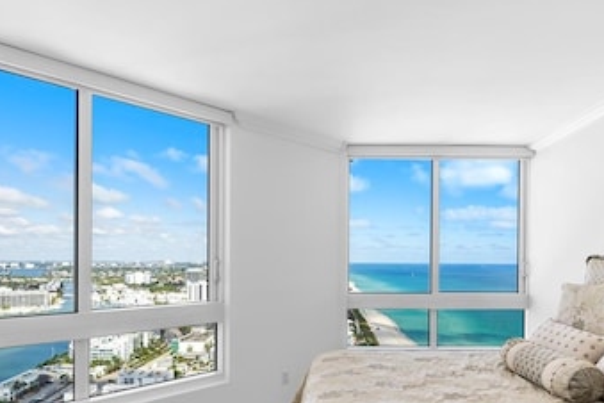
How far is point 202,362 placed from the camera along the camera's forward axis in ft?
10.8

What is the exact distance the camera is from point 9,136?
9.03ft

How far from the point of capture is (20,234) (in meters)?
2.70

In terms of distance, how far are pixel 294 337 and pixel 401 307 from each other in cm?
109

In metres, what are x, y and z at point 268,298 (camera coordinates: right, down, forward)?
(-0.26, 0.81, 3.56)

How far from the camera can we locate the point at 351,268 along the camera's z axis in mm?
4198

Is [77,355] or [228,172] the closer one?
[77,355]

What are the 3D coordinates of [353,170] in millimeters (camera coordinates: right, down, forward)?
(536, -274, 4367)

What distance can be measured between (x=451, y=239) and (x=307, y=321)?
5.40ft

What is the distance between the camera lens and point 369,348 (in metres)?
4.00

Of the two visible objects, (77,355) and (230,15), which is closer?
(230,15)

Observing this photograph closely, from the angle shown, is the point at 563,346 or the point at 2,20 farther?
the point at 2,20

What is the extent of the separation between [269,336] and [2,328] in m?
1.74

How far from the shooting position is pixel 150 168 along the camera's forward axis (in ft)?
10.8

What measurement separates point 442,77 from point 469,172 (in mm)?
1805

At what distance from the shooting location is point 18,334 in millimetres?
2537

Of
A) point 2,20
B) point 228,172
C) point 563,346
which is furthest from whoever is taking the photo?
point 228,172

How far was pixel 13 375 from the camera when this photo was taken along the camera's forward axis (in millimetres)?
2538

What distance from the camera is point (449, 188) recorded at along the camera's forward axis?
4.27 metres

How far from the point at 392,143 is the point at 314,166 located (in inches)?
31.2

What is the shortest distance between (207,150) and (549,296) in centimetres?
308

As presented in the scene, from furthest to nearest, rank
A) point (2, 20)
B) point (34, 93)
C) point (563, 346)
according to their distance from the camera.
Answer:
point (34, 93) > point (2, 20) > point (563, 346)

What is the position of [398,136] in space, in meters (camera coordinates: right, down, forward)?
(0.87, -0.54, 3.92)
